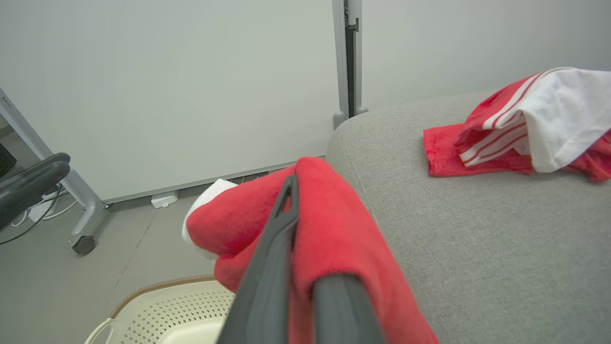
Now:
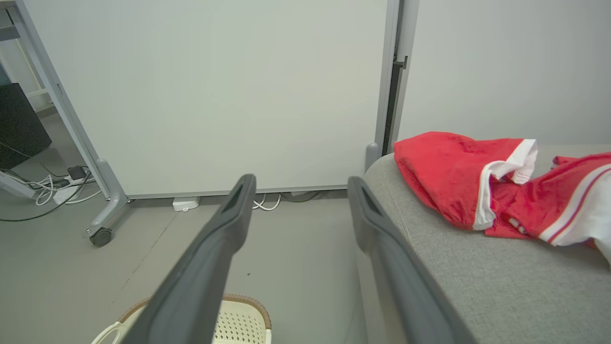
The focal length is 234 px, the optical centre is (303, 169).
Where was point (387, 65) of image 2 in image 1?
[339, 29]
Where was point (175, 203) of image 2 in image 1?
[154, 201]
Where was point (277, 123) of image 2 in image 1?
[240, 104]
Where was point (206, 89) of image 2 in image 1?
[159, 79]
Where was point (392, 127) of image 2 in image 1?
[354, 93]
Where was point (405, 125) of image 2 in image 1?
[366, 89]
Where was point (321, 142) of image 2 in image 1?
[288, 117]
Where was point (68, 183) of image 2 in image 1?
[42, 199]
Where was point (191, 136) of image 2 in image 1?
[155, 131]
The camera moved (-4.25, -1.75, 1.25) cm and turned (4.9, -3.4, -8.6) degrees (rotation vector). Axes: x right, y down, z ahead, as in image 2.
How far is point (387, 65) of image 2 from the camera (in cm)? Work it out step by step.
In image 1: (339, 29)
Lens distortion: small
Corrected for the turn = (339, 29) rotated by (-4.9, 3.4, 8.6) degrees = (370, 61)
Parallax in x = 370 - 387 = -17 px
Pixels from centre = 370 - 303 = 67 px
Depth = (focal length · move right - pixels from centre · move ahead) / parallax = (234 · (-4.25) - 67 · 1.25) / (-17) = (-994.5 - 83.75) / (-17) = -1078.25 / (-17) = 63.4 cm
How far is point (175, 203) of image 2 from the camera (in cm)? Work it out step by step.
In image 1: (154, 201)
Lens distortion: small
Corrected for the turn = (154, 201) rotated by (-4.9, 3.4, 8.6) degrees = (167, 199)
Parallax in x = 167 - 175 = -8 px, too small to triangulate
Estimated depth ≈ 89.4 cm
